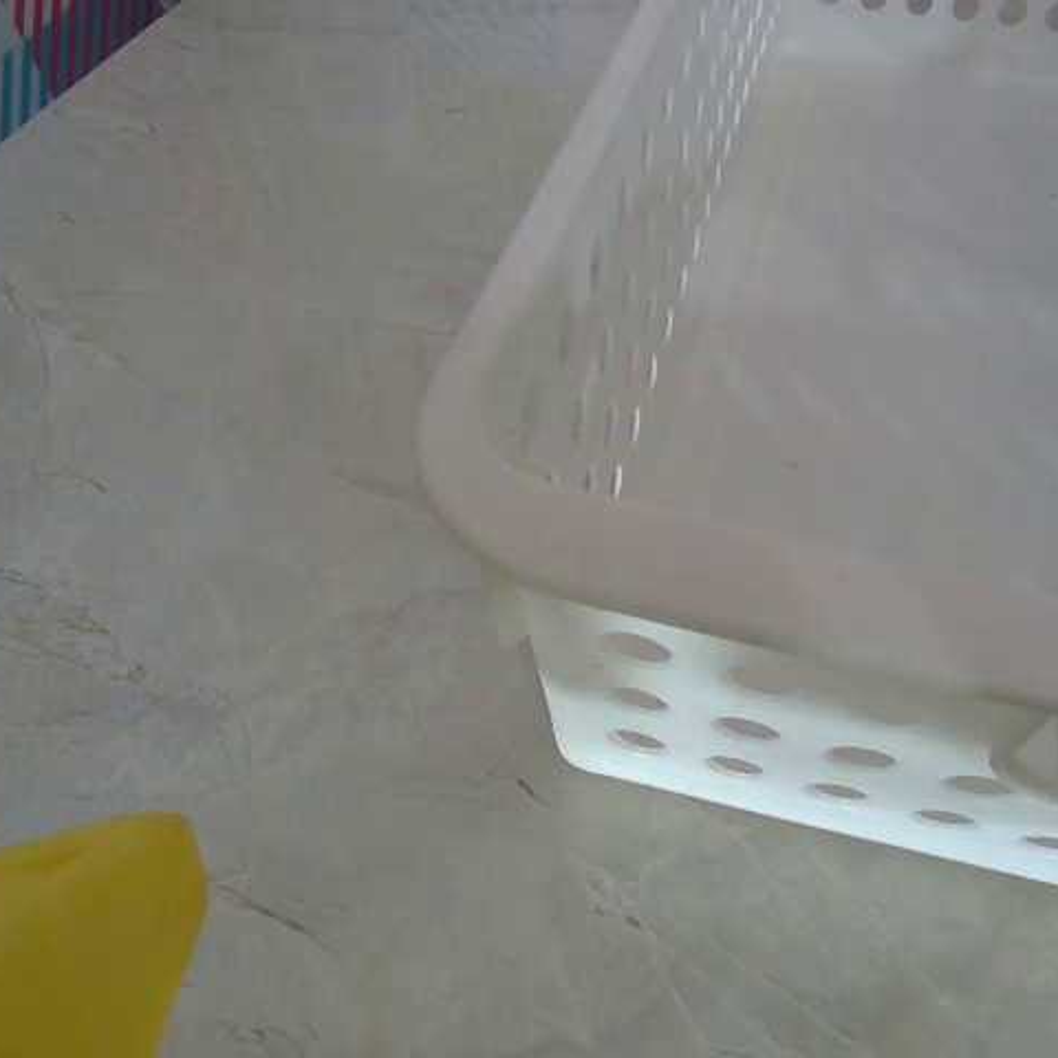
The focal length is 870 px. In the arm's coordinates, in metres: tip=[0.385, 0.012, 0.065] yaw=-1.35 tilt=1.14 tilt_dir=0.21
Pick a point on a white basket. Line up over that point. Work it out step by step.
White basket: at (900, 351)
Where the gripper would land: (623, 966)
Error right in the image ≈ 0.066 m
Error up in the image ≈ 0.133 m
Image right, in the arm's axes = (cos(yaw), sin(yaw)) = (cos(-1.35), sin(-1.35)) = (0.219, -0.976)
Image up, in the arm's axes = (-sin(yaw), cos(yaw)) = (0.976, 0.219)
Move = error right * image right + error up * image up = 0.066 * (0.219, -0.976) + 0.133 * (0.976, 0.219) = (0.144, -0.035) m
New position = tip + move = (0.385, 0.012) + (0.144, -0.035) = (0.529, -0.023) m
Distance to move = sqrt(0.144^2 + (-0.035)^2) = 0.148 m
Lined up to begin with (within 0.02 m)? 0.148 >= 0.02, so no
